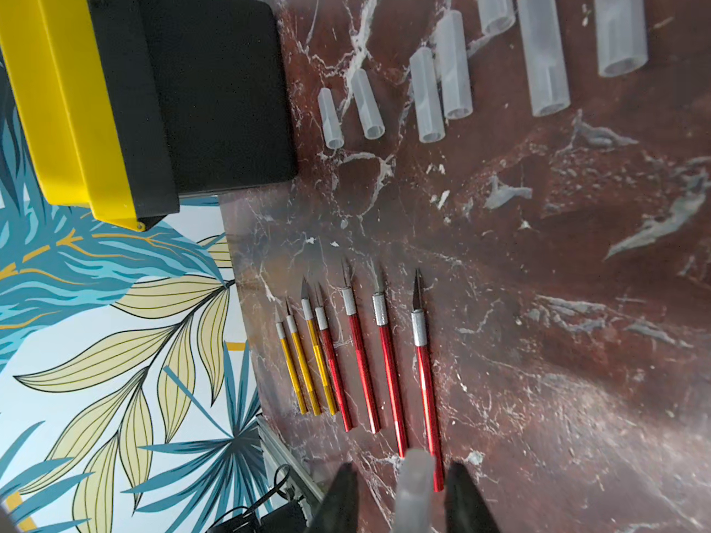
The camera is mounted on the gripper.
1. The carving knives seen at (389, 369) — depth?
266 mm
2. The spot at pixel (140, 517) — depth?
719 mm
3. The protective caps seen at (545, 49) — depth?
121 mm
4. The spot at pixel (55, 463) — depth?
668 mm
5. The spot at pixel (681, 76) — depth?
96 mm
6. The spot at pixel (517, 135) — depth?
146 mm
